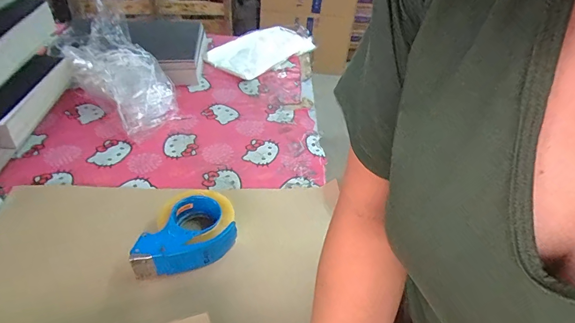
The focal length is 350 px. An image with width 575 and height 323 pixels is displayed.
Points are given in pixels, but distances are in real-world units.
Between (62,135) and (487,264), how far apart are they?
32.72 inches

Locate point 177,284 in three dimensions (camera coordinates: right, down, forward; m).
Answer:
(-0.170, 0.191, 0.545)

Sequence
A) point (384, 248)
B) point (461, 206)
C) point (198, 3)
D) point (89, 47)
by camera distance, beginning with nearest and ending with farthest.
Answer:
point (461, 206), point (384, 248), point (89, 47), point (198, 3)

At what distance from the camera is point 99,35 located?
807mm

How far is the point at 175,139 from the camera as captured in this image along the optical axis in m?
0.786

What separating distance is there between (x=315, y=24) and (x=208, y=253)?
2.028 m

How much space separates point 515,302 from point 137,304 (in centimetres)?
50.8

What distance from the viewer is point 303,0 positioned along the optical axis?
220.8 cm

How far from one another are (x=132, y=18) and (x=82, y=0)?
26.6 centimetres

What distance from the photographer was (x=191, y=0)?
2186 mm

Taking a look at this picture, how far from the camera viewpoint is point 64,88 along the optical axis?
32.69 inches

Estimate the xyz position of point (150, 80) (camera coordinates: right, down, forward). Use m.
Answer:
(-0.318, -0.188, 0.817)

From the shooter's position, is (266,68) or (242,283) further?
(266,68)

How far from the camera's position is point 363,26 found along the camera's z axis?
2.296 metres

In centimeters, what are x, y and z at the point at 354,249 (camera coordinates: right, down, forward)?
(6.5, 8.6, 34.3)

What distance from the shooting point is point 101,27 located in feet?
2.608

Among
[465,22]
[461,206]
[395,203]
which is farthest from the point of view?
[395,203]

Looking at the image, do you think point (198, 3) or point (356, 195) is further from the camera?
point (198, 3)

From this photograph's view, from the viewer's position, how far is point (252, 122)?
856mm

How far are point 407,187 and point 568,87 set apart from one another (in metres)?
0.100

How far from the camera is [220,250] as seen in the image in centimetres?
56.7

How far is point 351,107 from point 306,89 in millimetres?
683

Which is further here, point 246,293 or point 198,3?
point 198,3
